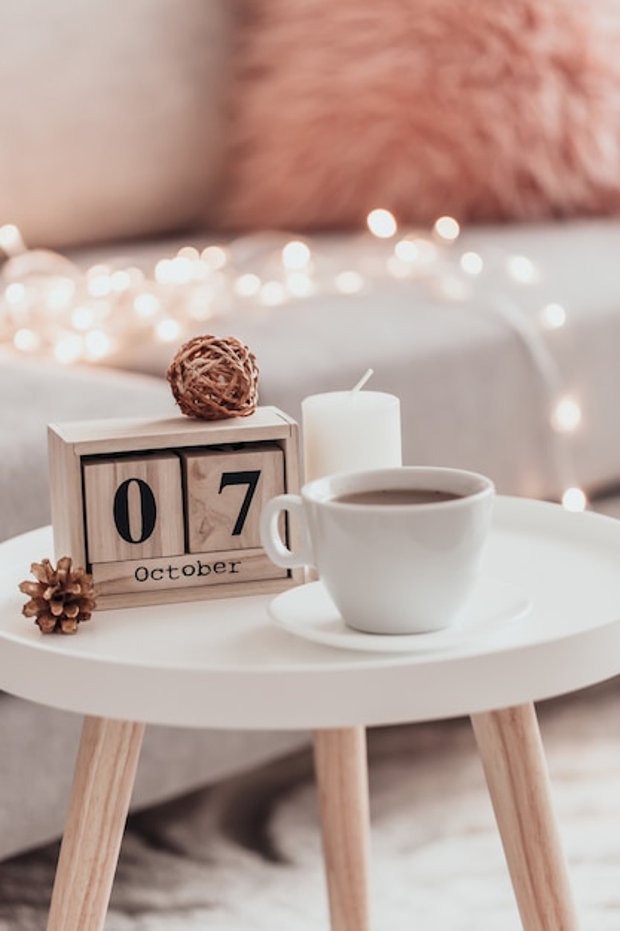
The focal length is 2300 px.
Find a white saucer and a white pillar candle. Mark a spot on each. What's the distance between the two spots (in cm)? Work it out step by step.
White saucer: pixel (336, 634), depth ≈ 131.9 cm
White pillar candle: pixel (350, 432), depth ≈ 147.3 cm
Gap across the image ≈ 11.9 cm
Depth gap = 147.3 - 131.9 = 15.4 cm
Straight-line distance = √(gap across the image² + depth gap²) = √(11.9² + 15.4²) = 19.5 cm
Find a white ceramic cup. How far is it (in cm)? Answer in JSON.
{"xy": [388, 543], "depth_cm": 129.6}
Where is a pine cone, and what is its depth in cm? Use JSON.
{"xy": [58, 597], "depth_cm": 135.5}
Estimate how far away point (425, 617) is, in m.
1.317
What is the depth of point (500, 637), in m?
1.315
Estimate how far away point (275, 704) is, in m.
1.261
